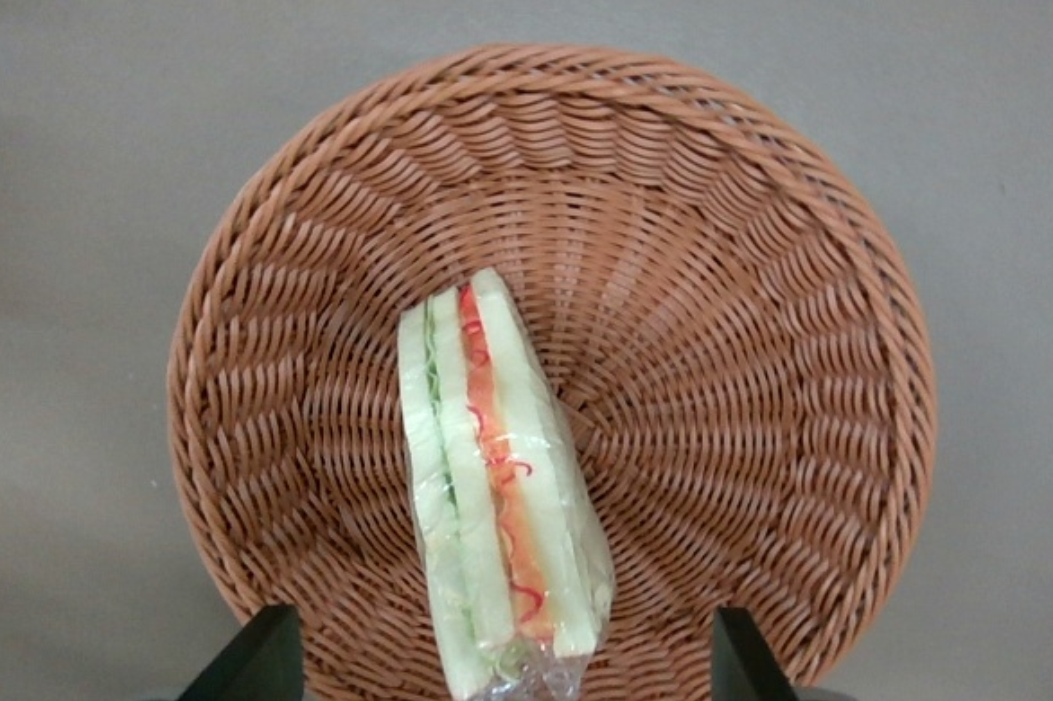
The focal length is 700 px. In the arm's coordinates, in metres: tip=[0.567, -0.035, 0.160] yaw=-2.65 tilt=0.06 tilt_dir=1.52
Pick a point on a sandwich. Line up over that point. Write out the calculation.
Sandwich: pixel (496, 495)
Spot straight below the gripper: (529, 520)
Gap right in the image: about -0.011 m
Gap up in the image: about 0.005 m
Image right, in the arm's axes = (cos(yaw), sin(yaw)) = (cos(-2.65), sin(-2.65)) = (-0.882, -0.472)
Image up, in the arm's axes = (-sin(yaw), cos(yaw)) = (0.472, -0.882)
Move = gap right * image right + gap up * image up = -0.011 * (-0.882, -0.472) + 0.005 * (0.472, -0.882) = (0.012, 0.001) m
Target = tip + move = (0.567, -0.035) + (0.012, 0.001) = (0.579, -0.034) m
Distance to move = sqrt(0.012^2 + 0.001^2) = 0.012 m
Lined up before the move (within 0.02 m)? 0.012 < 0.02, so yes
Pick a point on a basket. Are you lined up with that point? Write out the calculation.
Basket: pixel (703, 441)
Spot straight below the gripper: (529, 520)
Gap right in the image: about 0.069 m
Gap up in the image: about 0.000 m
Image right, in the arm's axes = (cos(yaw), sin(yaw)) = (cos(-2.65), sin(-2.65)) = (-0.882, -0.472)
Image up, in the arm's axes = (-sin(yaw), cos(yaw)) = (0.472, -0.882)
Move = gap right * image right + gap up * image up = 0.069 * (-0.882, -0.472) + 0.000 * (0.472, -0.882) = (-0.061, -0.033) m
Target = tip + move = (0.567, -0.035) + (-0.061, -0.033) = (0.506, -0.068) m
Distance to move = sqrt((-0.061)^2 + (-0.033)^2) = 0.069 m
Lined up (within 0.02 m)? 0.069 >= 0.02, so no
